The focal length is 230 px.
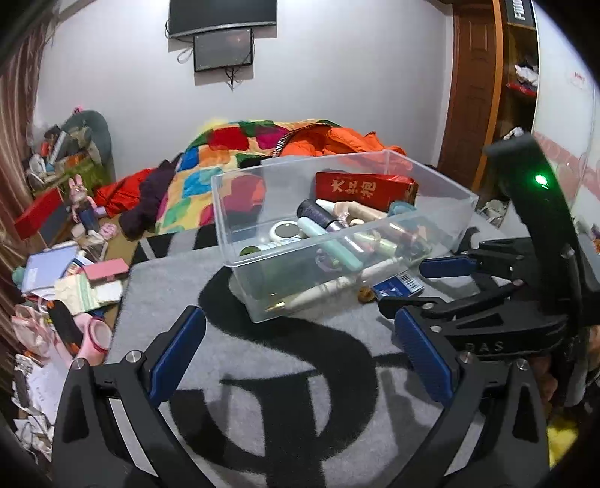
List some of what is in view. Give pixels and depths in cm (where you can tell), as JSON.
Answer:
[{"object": "patchwork quilt", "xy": [225, 150], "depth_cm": 73.0}, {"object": "packet", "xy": [399, 287], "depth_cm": 19.3}, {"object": "orange jacket", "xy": [338, 139], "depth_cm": 52.9}, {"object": "wooden wardrobe", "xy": [473, 94]}]

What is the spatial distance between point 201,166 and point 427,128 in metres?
2.27

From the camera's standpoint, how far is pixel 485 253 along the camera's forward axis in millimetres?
146

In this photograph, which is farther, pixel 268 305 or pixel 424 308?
pixel 268 305

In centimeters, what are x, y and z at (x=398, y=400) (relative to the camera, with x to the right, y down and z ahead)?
(6.5, 10.5, 11.6)

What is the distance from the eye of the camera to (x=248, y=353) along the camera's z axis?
154 mm

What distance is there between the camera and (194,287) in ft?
0.67

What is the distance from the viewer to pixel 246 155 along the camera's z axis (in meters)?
0.74

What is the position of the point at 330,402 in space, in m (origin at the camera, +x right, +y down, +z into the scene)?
(0.020, 0.103, 0.121)

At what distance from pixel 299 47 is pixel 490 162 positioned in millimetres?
1527

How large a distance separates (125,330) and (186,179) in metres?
0.58

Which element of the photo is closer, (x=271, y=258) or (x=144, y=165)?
(x=271, y=258)

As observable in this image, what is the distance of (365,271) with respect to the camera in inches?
7.38

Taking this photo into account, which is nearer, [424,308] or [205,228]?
[424,308]

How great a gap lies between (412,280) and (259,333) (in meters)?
0.15

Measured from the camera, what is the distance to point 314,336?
0.17m

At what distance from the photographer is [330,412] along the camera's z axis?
0.12m

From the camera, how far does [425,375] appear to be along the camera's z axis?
6.7 centimetres
